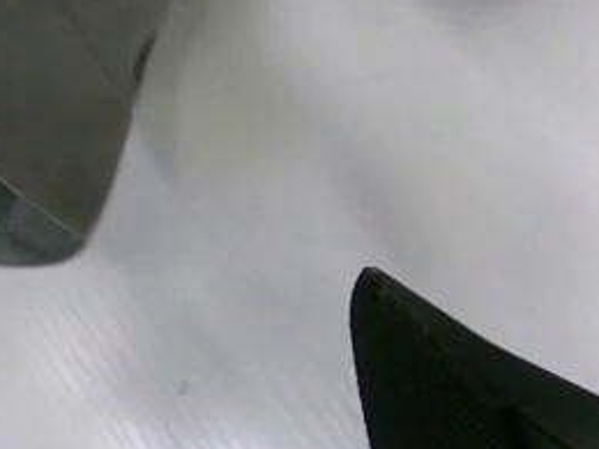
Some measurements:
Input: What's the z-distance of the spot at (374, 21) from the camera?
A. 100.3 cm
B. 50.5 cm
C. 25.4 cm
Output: C. 25.4 cm
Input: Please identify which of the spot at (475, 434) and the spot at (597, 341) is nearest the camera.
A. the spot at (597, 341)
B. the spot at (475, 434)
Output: B. the spot at (475, 434)
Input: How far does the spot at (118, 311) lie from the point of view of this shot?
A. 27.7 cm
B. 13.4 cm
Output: A. 27.7 cm
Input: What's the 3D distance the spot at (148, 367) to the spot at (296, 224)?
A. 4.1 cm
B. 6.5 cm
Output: B. 6.5 cm
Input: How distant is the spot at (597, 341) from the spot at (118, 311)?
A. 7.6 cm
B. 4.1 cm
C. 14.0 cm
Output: C. 14.0 cm
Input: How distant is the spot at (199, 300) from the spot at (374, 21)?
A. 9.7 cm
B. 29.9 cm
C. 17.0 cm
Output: A. 9.7 cm
